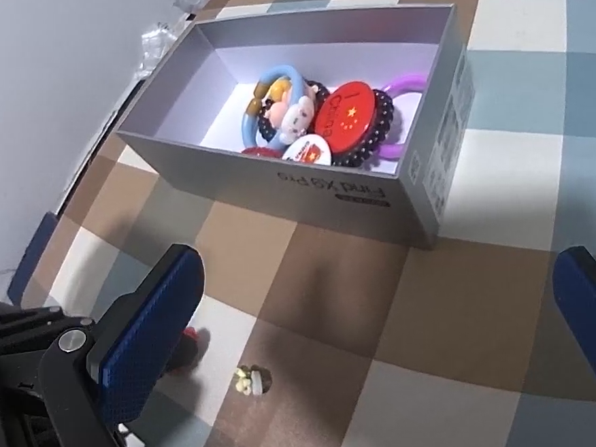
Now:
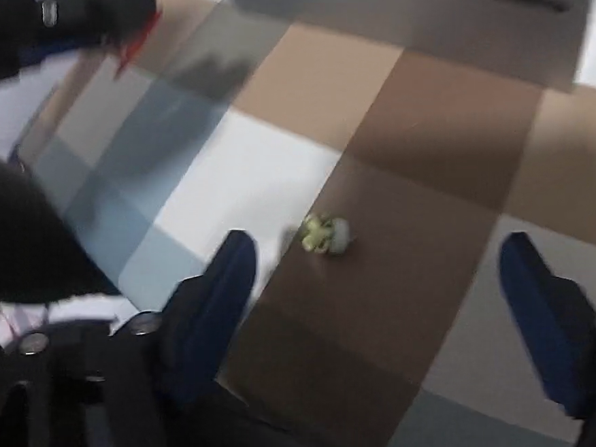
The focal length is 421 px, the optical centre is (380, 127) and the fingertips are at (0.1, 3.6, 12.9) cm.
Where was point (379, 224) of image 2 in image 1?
[288, 371]
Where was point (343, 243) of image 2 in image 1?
[260, 388]
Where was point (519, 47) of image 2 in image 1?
[375, 225]
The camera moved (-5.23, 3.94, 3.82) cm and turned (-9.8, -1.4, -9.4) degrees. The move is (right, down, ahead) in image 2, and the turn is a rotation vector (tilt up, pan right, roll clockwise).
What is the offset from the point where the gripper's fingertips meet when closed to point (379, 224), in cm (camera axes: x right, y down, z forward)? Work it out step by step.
In image 1: (288, 371)
Lens distortion: too large to triangulate
Estimated depth ≈ 14.0 cm
Right of the camera = (x - centre x) · depth / focal length = (379 - 380) · 14.0 / 421 = 0.0 cm
Down from the camera = (y - centre y) · depth / focal length = (224 - 127) · 14.0 / 421 = 3.2 cm
Offset = (right, down, depth) - fingertips = (0.0, 3.2, 14.0) - (0.1, 3.6, 12.9) = (-0.1, -0.4, 1.1) cm
Between the fingers? maybe
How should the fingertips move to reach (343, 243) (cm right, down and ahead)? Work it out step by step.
In image 1: (260, 388)
Lens distortion: too large to triangulate
Estimated depth ≈ 13.1 cm
Right of the camera = (x - centre x) · depth / focal length = (343 - 380) · 13.1 / 421 = -1.2 cm
Down from the camera = (y - centre y) · depth / focal length = (243 - 127) · 13.1 / 421 = 3.6 cm
Offset = (right, down, depth) - fingertips = (-1.2, 3.6, 13.1) - (0.1, 3.6, 12.9) = (-1.3, 0.0, 0.2) cm
Between the fingers? yes
